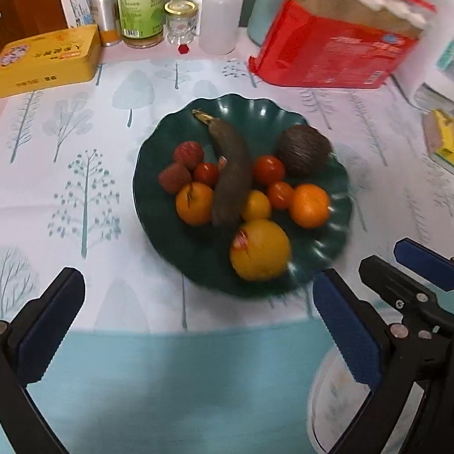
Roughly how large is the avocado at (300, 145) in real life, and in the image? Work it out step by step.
Real span ~ 5.8 cm
Edge pixels: (290, 126), (317, 174)
Span in pixels = sqrt((317 - 290)**2 + (174 - 126)**2) = 55 px
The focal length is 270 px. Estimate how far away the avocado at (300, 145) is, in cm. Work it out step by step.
Depth = focal length * real span / span in pixels = 270 * 5.8 / 55 = 28.5 cm
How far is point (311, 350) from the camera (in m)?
0.23
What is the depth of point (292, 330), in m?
0.24
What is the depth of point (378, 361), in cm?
5.3
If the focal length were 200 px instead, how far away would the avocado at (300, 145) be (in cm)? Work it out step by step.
Depth = focal length * real span / span in pixels = 200 * 5.8 / 55 = 21.1 cm
